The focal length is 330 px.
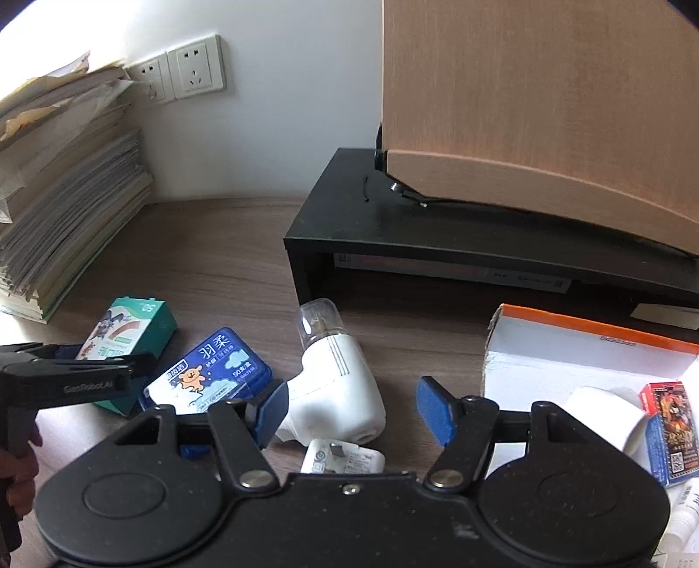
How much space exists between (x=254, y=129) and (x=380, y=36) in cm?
20.3

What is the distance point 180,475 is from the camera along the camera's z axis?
0.169 feet

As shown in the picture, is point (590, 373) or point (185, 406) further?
point (590, 373)

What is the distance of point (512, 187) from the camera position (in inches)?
8.71

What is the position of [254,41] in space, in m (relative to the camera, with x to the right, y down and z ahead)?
(-0.118, -0.322, 0.285)

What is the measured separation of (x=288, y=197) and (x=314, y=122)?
0.376ft

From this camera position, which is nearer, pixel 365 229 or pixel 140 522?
pixel 140 522

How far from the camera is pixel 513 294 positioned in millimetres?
282

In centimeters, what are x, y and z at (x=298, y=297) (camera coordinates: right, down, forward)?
(-4.3, -0.7, 26.7)

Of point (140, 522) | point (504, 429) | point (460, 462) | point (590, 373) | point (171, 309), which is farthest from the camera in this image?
point (171, 309)

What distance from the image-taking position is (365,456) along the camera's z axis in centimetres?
15.1

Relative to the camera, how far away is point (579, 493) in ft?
0.142

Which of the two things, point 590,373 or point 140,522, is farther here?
point 590,373

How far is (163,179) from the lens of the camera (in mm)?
445

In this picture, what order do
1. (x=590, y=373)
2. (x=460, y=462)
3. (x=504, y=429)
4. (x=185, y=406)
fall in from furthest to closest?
(x=590, y=373)
(x=185, y=406)
(x=504, y=429)
(x=460, y=462)

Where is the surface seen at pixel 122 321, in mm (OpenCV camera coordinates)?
(-196, 14, 229)

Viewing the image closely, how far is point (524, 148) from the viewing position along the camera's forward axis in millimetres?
213

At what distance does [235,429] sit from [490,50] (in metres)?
0.286

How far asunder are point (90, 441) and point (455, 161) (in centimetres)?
37.0

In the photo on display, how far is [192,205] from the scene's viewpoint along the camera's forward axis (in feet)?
1.453

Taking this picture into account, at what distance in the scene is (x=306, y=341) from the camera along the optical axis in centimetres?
20.3

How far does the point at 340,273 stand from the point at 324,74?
9.52 inches

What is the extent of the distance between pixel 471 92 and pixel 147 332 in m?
0.318
